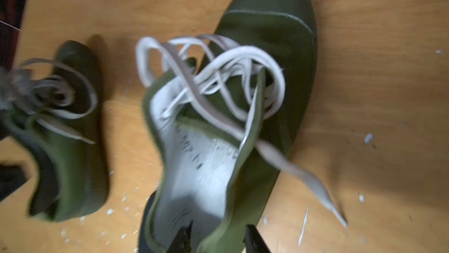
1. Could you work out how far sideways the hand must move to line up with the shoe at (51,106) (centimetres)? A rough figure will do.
20cm to the left.
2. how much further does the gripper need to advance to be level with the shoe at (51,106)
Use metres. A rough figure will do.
0.15m.
